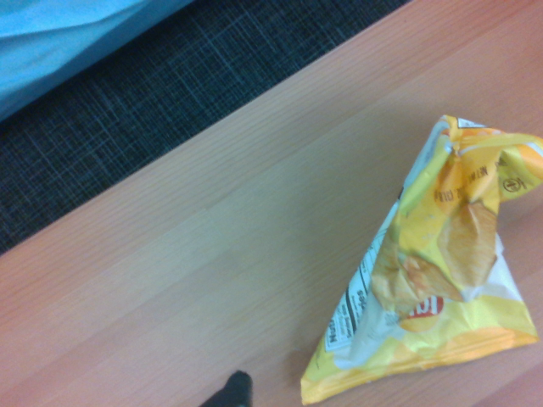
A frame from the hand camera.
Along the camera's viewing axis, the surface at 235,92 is 73.7 centimetres out.
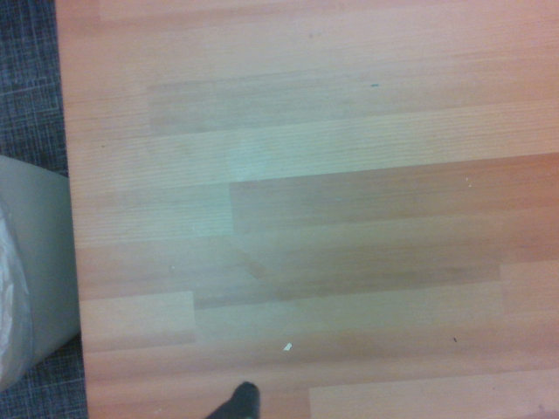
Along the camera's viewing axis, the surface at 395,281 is 41.3 centimetres out.
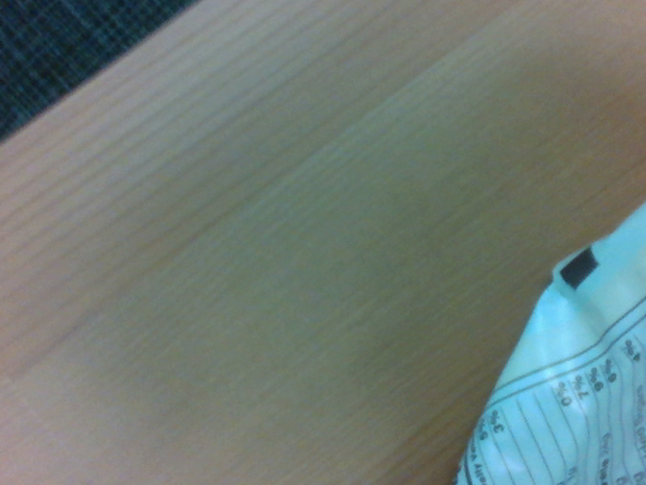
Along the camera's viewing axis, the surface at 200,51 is 16.5 centimetres out.
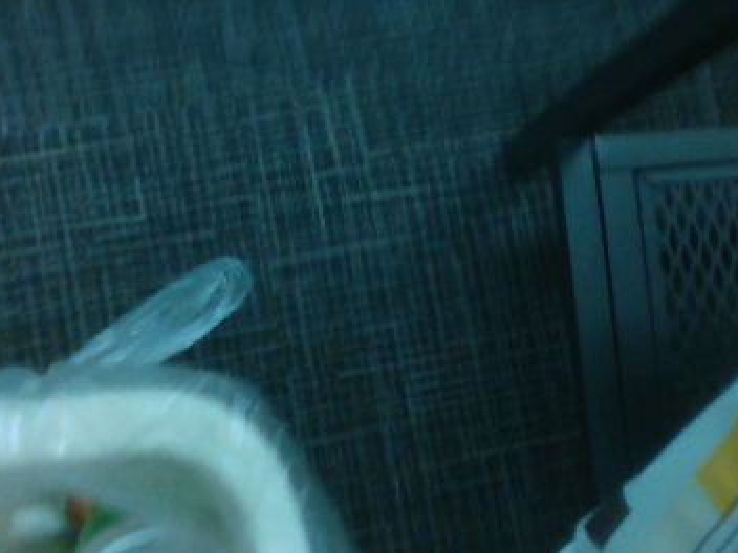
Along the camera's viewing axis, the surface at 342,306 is 68.9 centimetres out.
